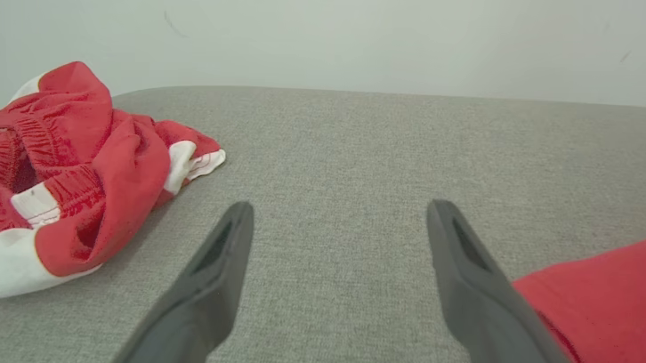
(1) Compute the depth of the spot at pixel (22, 17) in camera coordinates. A rough figure will do. Reply in plain English.
Solution: The camera is separated from the spot at pixel (22, 17) by 25 in.
(2) Compute the depth of the spot at pixel (526, 136) in camera coordinates. A rough figure will do. Reply in plain English.
Solution: The camera is separated from the spot at pixel (526, 136) by 12 in.
(3) Compute the depth of the spot at pixel (523, 20) in camera coordinates. A rough figure will do. Reply in plain English.
Solution: The camera is separated from the spot at pixel (523, 20) by 20 in.
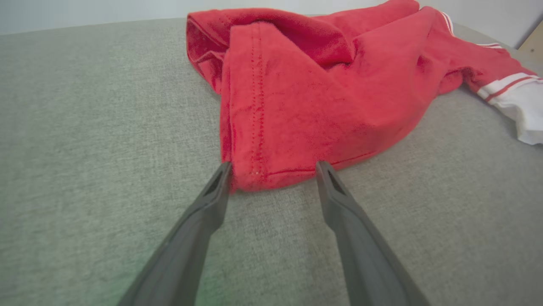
(4) Compute the depth of the spot at pixel (99, 31) in camera coordinates. A rough figure will do. Reply in plain English.
Solution: The camera is separated from the spot at pixel (99, 31) by 8 in.
(5) Compute the depth of the spot at pixel (86, 75) in camera coordinates. A rough figure will do. Reply in plain English.
Solution: The camera is separated from the spot at pixel (86, 75) by 6 in.
(6) Compute the depth of the spot at pixel (415, 221) in camera coordinates. A rough figure will do. Reply in plain English.
Solution: The camera is separated from the spot at pixel (415, 221) by 4 in.
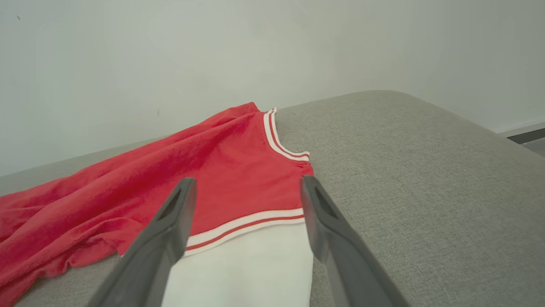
(7) Compute the depth of the spot at pixel (452, 91) in camera coordinates. A rough figure will do. Reply in plain English.
Solution: The camera is separated from the spot at pixel (452, 91) by 27 in.
(8) Compute the depth of the spot at pixel (416, 269) in camera coordinates. A rough figure will do. Reply in plain English.
Solution: The camera is separated from the spot at pixel (416, 269) by 7 in.
(9) Compute the depth of the spot at pixel (367, 181) in camera coordinates. A rough figure will do. Reply in plain English.
Solution: The camera is separated from the spot at pixel (367, 181) by 10 in.
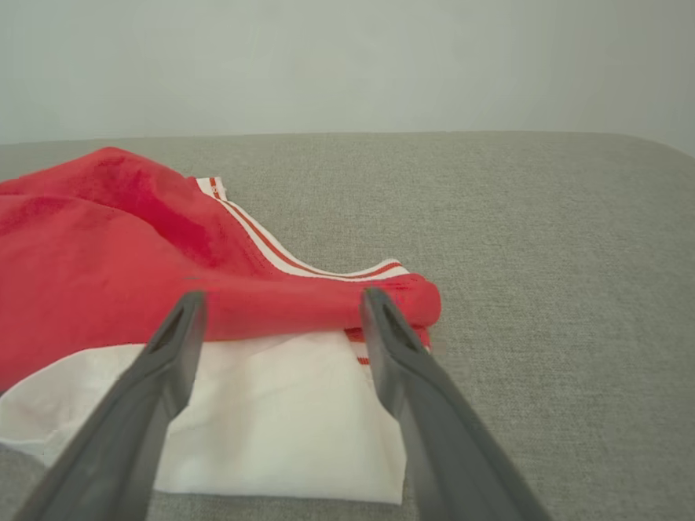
(10) Compute the depth of the spot at pixel (235, 216) in camera coordinates. A rough figure will do. Reply in plain English.
Solution: The camera is separated from the spot at pixel (235, 216) by 9 in.
(11) Compute the depth of the spot at pixel (287, 185) in camera coordinates. A rough figure will do. Reply in plain English.
Solution: The camera is separated from the spot at pixel (287, 185) by 11 in.
(12) Compute the depth of the spot at pixel (165, 56) in camera coordinates. A rough figure will do. Reply in plain English.
Solution: The camera is separated from the spot at pixel (165, 56) by 19 in.
